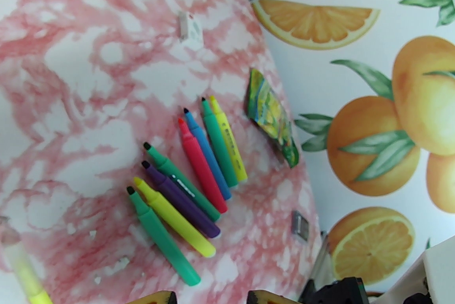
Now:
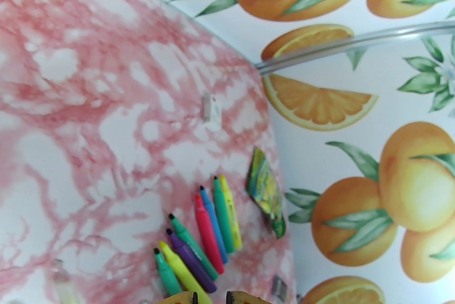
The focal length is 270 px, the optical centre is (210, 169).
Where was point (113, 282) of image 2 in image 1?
[76, 237]
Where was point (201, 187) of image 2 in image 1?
[186, 110]
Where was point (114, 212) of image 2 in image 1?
[69, 148]
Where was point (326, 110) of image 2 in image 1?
[326, 28]
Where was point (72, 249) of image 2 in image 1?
[19, 201]
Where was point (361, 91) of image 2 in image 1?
[360, 6]
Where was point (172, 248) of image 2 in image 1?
[151, 184]
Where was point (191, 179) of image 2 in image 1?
[171, 102]
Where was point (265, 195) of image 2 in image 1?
[269, 117]
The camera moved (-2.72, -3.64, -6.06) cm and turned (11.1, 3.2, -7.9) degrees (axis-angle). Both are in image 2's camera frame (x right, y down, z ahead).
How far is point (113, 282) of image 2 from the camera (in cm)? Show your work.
Same point in image 1: (76, 237)
Lens distortion: too large to triangulate
Depth ≈ 22.0 cm
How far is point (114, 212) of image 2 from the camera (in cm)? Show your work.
Same point in image 1: (69, 148)
Lens distortion: too large to triangulate
Depth ≈ 24.1 cm
